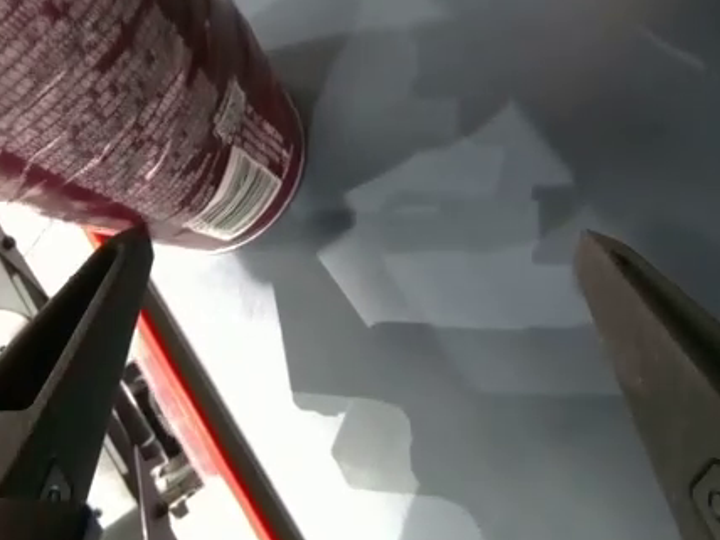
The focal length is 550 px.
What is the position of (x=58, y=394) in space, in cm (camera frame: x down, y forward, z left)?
(1.8, 7.5, 4.2)

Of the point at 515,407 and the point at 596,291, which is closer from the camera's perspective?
the point at 596,291

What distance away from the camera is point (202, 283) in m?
0.198

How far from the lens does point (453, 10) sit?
191mm

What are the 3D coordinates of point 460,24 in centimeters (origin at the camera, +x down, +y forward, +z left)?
(-8.5, 19.0, -3.4)

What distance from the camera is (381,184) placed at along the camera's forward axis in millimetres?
189

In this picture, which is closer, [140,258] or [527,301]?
[140,258]

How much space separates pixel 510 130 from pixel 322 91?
67mm

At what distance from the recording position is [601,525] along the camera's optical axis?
17.0 centimetres

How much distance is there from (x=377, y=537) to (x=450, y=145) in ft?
0.433

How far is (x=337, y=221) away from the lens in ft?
0.626

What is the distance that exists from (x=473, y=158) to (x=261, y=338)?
0.095 meters

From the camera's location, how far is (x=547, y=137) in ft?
0.597

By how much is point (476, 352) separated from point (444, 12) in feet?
0.386

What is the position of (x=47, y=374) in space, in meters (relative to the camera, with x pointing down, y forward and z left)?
(0.016, 0.080, 0.047)

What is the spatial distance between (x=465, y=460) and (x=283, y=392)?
0.063m

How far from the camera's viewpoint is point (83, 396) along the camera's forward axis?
83mm

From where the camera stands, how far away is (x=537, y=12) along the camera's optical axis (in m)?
0.186

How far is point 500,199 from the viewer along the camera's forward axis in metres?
0.182

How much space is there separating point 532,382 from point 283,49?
14.6cm

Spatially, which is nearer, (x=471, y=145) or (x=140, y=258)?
(x=140, y=258)
